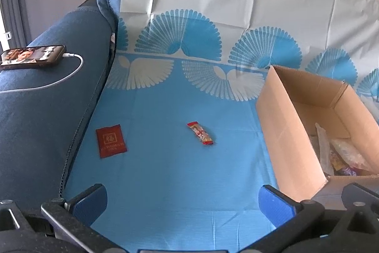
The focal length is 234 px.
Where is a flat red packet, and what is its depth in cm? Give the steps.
Location: (111, 140)
Opposite edges: (97, 144), (123, 137)
Apparent size = √((123 - 97)² + (144 - 137)²) = 27 px
Actual size ≈ 5.9 cm
Depth = focal length × actual size / apparent size = 234 × 5.9 / 27 = 51.1 cm
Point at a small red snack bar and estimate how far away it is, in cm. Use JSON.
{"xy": [200, 133], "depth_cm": 53.5}
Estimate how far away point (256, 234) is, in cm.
38.1
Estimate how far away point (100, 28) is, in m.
0.594
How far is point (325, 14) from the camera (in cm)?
65.9
